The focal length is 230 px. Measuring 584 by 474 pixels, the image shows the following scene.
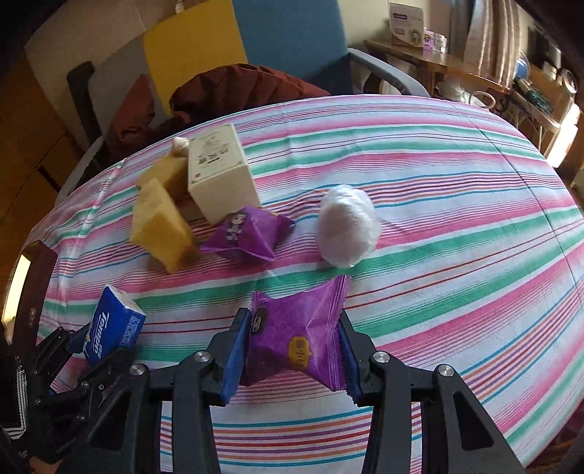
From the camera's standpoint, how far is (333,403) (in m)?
0.113

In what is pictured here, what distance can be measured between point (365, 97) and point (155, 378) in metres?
0.431

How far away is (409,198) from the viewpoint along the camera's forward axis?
0.600ft

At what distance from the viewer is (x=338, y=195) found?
0.160 m

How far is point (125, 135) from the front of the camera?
502 mm

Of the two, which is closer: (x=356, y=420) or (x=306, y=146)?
(x=356, y=420)

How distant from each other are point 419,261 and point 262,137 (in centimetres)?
23.7

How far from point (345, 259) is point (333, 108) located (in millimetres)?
264

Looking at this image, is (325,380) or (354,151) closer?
(325,380)

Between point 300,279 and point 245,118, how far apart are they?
0.941 ft

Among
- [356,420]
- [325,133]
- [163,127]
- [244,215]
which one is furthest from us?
[163,127]

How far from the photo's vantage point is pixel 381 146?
0.223 m

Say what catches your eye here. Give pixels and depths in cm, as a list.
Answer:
- purple snack packet (299, 339): 9.1 cm
- white plastic-wrapped ball (347, 229): 14.1 cm
- cream box (218, 171): 16.2 cm

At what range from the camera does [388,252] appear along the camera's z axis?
16.0 cm

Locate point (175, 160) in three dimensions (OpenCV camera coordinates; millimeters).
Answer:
(-129, -106, 213)

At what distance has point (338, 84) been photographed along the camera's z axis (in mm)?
671

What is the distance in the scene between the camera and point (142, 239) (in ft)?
0.463

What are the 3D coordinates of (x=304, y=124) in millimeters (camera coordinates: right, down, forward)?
(19, -175, 266)
